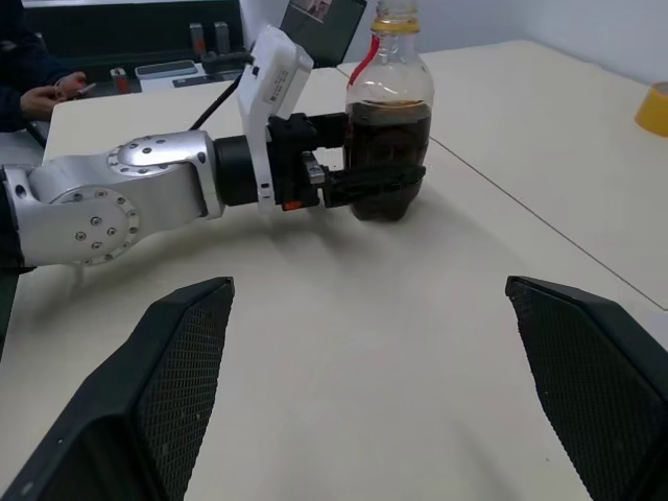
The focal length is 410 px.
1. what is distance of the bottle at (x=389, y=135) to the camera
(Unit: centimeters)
28.7
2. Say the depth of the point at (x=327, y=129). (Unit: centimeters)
30.5
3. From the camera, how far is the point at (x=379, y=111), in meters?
0.280
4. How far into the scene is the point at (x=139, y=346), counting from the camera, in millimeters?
67
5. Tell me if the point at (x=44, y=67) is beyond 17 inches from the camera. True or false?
true
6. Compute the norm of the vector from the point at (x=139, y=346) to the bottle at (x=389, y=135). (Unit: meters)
0.252
